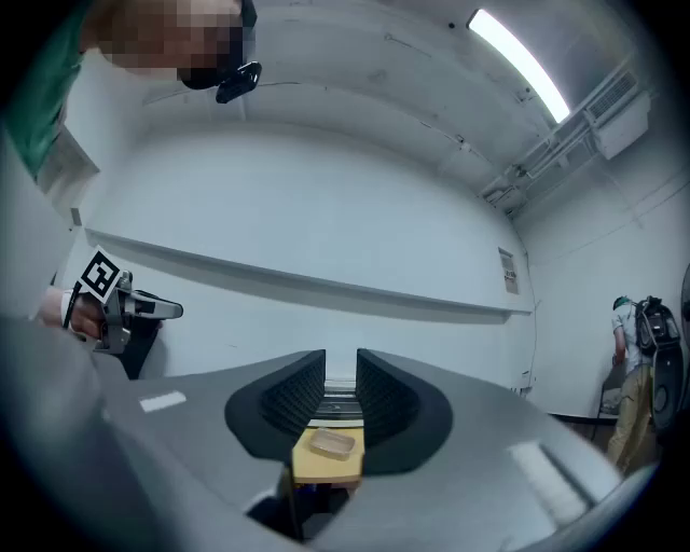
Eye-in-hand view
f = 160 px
Depth to the spot at (355, 163), please. Answer in a sentence.

From the lens, the spot at (355, 163) is about 133.4 cm away.

Quick check: how far is the spot at (317, 177) from the spot at (283, 215)? Answer in a sentence.

Taking depth into account, the spot at (317, 177) and the spot at (283, 215) are 44.3 cm apart.

How far from the camera would you say the spot at (317, 177) is? Answer in a sentence.

Looking through the camera, the spot at (317, 177) is about 117.9 cm away.

How much distance separates the camera from the spot at (409, 197)? Answer in a sentence.

From where the picture was taken, the spot at (409, 197) is about 137.0 cm away.

Compare the depth of the spot at (238, 190) and the spot at (446, 215); which is closer to the camera? Answer in a sentence.

Measured from the camera, the closer of the spot at (238, 190) and the spot at (446, 215) is the spot at (238, 190).

